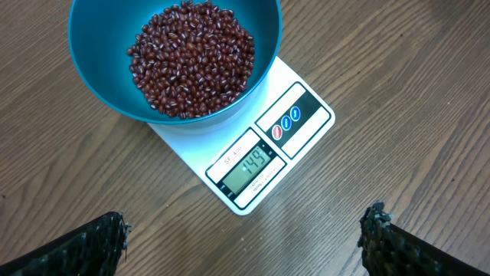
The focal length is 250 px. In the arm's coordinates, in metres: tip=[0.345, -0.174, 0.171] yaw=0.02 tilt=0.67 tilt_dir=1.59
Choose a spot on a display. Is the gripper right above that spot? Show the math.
Display: pixel (256, 160)
Where the gripper would land: (244, 205)
Offset right in the picture ≈ 0.011 m
Offset up in the picture ≈ 0.045 m
Picture right, in the arm's axes = (cos(yaw), sin(yaw)) = (cos(0.02), sin(0.02)) = (1.000, 0.020)
Picture up, in the arm's axes = (-sin(yaw), cos(yaw)) = (-0.020, 1.000)
Move = offset right * picture right + offset up * picture up = 0.011 * (1.000, 0.020) + 0.045 * (-0.020, 1.000) = (0.010, 0.045) m
Target = tip + move = (0.345, -0.174) + (0.010, 0.045) = (0.355, -0.129) m
Length of the move = sqrt(0.010^2 + 0.045^2) = 0.046 m
Lined up (within 0.02 m)? 0.046 >= 0.02, so no
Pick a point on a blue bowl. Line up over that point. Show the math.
Blue bowl: pixel (106, 21)
Where the gripper would land: (244, 205)
Offset right in the picture ≈ -0.129 m
Offset up in the picture ≈ 0.164 m
Picture right, in the arm's axes = (cos(yaw), sin(yaw)) = (cos(0.02), sin(0.02)) = (1.000, 0.020)
Picture up, in the arm's axes = (-sin(yaw), cos(yaw)) = (-0.020, 1.000)
Move = offset right * picture right + offset up * picture up = -0.129 * (1.000, 0.020) + 0.164 * (-0.020, 1.000) = (-0.132, 0.161) m
Target = tip + move = (0.345, -0.174) + (-0.132, 0.161) = (0.213, -0.013) m
Length of the move = sqrt((-0.132)^2 + 0.161^2) = 0.208 m
Already lined up (within 0.02 m)? 0.208 >= 0.02, so no
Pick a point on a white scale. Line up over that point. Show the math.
White scale: pixel (243, 146)
Where the gripper would land: (244, 205)
Offset right in the picture ≈ -0.002 m
Offset up in the picture ≈ 0.059 m
Picture right, in the arm's axes = (cos(yaw), sin(yaw)) = (cos(0.02), sin(0.02)) = (1.000, 0.020)
Picture up, in the arm's axes = (-sin(yaw), cos(yaw)) = (-0.020, 1.000)
Move = offset right * picture right + offset up * picture up = -0.002 * (1.000, 0.020) + 0.059 * (-0.020, 1.000) = (-0.003, 0.059) m
Target = tip + move = (0.345, -0.174) + (-0.003, 0.059) = (0.342, -0.115) m
Length of the move = sqrt((-0.003)^2 + 0.059^2) = 0.059 m
Already lined up (within 0.02 m)? 0.059 >= 0.02, so no
